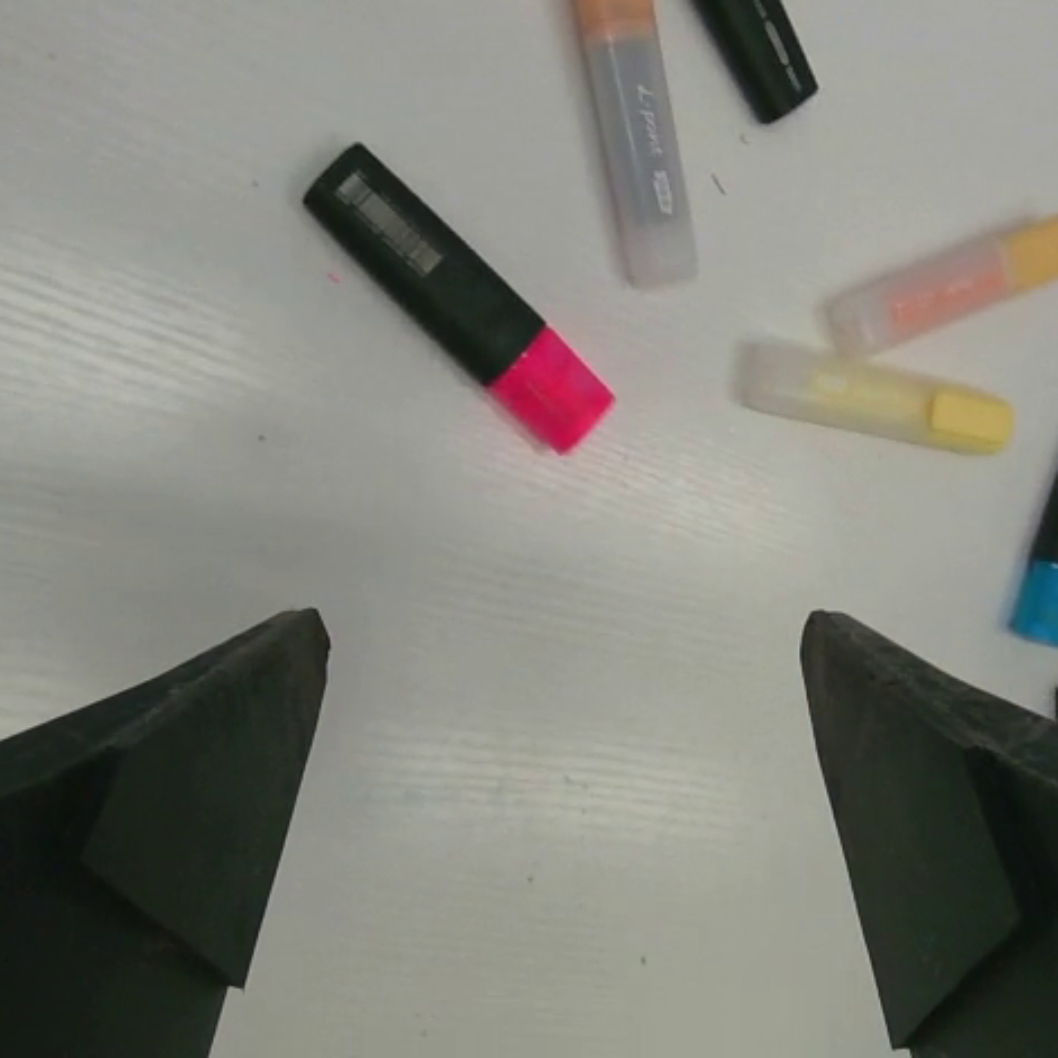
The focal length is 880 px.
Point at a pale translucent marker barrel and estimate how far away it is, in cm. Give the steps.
Position in the image: (618, 34)
Endpoints: (602, 135), (673, 122)
Size in the image = sqrt((673 - 602)^2 + (135 - 122)^2) = 72 px
Physical size: about 2.2 cm
Distance = focal length * physical size / size in the image = 880 * 2.2 / 72 = 26.9 cm
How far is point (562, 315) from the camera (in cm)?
27.9
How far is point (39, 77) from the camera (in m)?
0.22
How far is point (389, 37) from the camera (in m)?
0.25
